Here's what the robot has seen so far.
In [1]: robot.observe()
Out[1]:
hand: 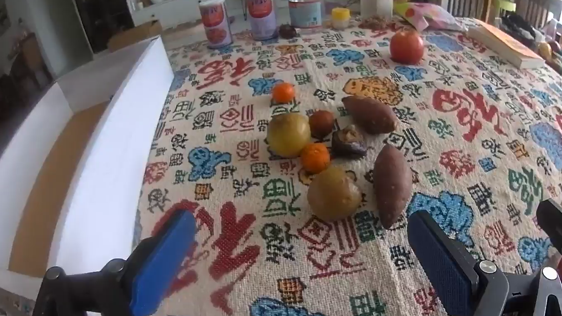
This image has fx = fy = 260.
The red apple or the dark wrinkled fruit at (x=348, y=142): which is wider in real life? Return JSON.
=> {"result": "red apple"}
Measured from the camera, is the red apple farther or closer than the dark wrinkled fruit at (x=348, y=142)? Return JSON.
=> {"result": "farther"}
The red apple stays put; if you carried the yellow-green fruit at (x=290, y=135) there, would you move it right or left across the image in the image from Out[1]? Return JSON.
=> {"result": "right"}
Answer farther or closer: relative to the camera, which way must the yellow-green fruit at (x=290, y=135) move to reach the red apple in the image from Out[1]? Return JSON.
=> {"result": "farther"}
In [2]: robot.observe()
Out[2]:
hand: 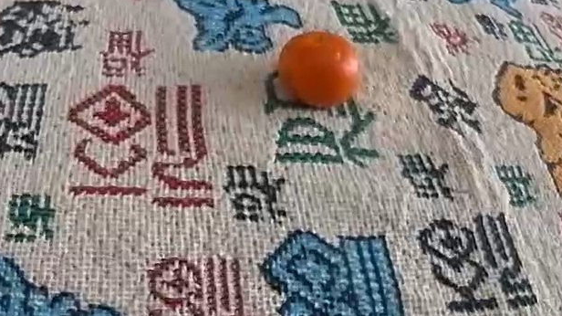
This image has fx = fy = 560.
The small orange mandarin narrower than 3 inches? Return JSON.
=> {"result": true}
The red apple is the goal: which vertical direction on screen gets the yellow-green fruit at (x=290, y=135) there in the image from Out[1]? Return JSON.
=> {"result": "up"}
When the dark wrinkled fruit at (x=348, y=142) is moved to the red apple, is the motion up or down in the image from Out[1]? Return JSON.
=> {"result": "up"}
